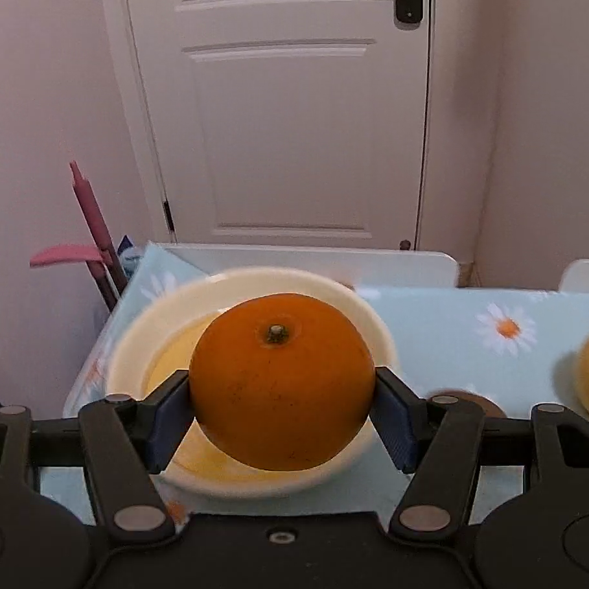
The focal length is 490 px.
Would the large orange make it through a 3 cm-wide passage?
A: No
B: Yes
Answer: A
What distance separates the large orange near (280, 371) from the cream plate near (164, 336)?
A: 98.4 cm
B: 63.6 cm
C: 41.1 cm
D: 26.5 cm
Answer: D
